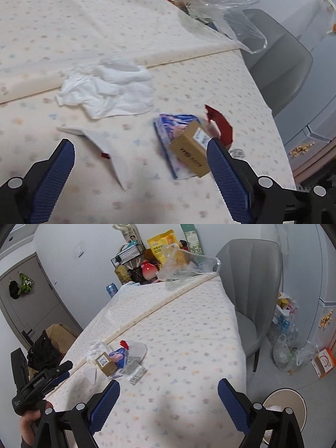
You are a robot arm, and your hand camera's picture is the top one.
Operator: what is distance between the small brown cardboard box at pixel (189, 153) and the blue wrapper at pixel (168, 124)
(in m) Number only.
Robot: 0.049
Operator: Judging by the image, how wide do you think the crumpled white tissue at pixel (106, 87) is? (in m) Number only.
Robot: 0.061
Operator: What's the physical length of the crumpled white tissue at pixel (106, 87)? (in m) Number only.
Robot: 0.099
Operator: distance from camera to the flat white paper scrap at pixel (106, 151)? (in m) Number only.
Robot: 0.186
